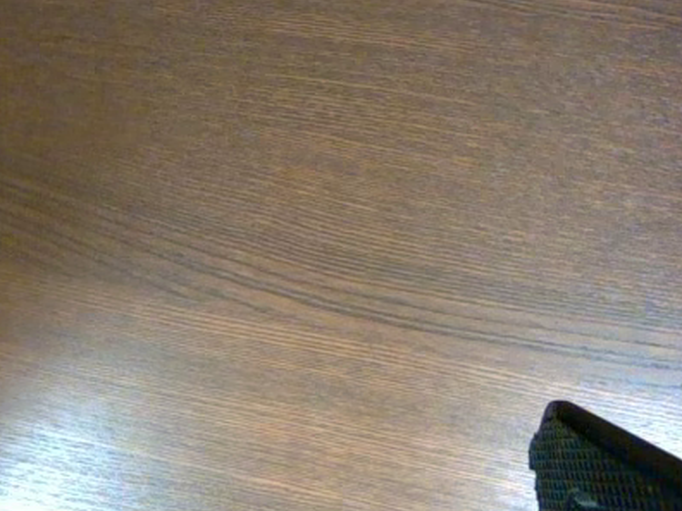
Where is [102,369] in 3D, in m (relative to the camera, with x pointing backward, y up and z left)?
(-0.309, -0.066, 0.138)

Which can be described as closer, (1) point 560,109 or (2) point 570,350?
(1) point 560,109

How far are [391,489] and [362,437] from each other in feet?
0.115

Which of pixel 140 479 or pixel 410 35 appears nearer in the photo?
pixel 410 35

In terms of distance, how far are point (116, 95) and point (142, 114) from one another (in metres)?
0.017

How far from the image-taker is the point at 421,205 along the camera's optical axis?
291 millimetres

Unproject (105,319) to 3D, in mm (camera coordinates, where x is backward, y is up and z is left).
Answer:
(-303, -36, 133)

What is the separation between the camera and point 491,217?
29.3 cm

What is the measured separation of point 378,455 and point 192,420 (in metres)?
0.107

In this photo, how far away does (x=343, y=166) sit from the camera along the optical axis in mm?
287

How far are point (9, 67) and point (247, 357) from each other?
0.668ft

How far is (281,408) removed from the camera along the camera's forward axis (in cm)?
31.4

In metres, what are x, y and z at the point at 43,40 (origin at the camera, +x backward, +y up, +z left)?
(-0.273, 0.114, 0.157)

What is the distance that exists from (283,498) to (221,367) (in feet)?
0.282

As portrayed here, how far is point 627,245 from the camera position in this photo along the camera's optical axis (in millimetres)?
296

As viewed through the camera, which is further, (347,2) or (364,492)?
(364,492)

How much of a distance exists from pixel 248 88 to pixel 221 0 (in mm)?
45

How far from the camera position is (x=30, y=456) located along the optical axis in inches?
12.61

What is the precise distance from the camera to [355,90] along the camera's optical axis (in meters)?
0.280

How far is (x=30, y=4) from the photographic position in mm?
269

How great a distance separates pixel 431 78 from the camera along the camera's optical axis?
0.279 metres
